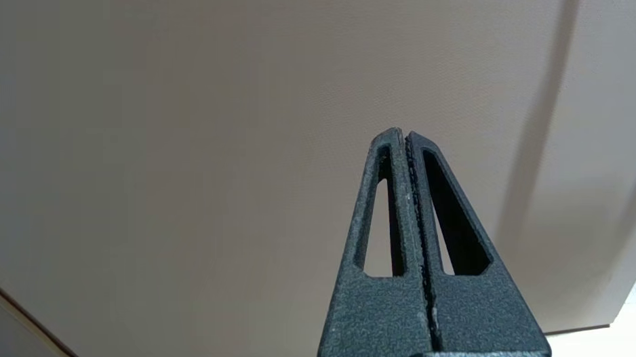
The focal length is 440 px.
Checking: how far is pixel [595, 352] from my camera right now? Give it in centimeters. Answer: 72.6 centimeters.
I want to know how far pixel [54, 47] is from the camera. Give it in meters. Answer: 0.421 meters.
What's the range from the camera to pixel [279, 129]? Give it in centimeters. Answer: 47.6 centimeters.
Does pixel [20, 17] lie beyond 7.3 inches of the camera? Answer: Yes.
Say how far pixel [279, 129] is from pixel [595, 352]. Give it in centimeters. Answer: 67.4 centimeters.
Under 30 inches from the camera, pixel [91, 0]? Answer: Yes.
